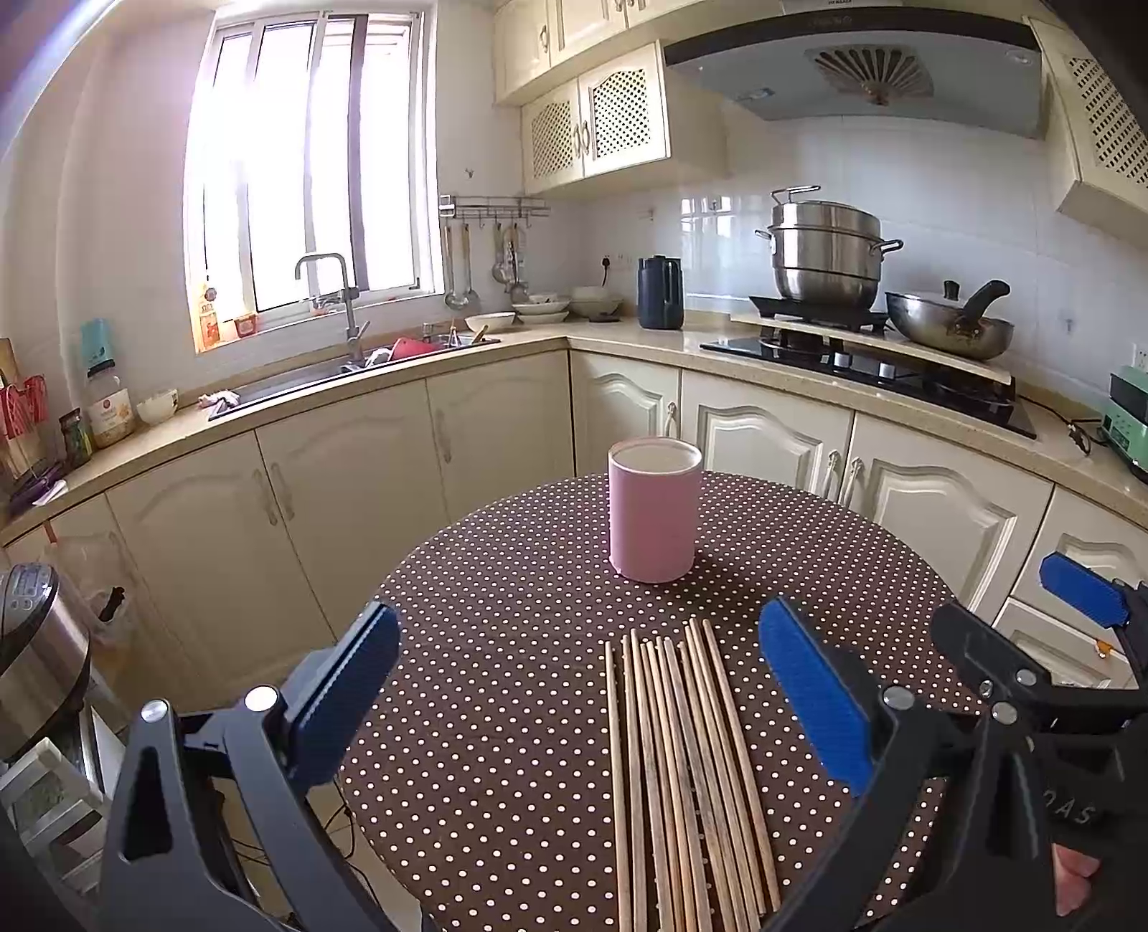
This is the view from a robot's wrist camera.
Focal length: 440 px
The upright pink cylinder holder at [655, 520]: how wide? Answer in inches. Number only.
3.1
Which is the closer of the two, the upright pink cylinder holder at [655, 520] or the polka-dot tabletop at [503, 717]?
polka-dot tabletop
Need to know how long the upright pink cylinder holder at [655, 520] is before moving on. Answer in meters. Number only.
0.138
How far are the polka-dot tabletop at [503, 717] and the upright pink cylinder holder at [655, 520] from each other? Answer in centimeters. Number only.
20.0
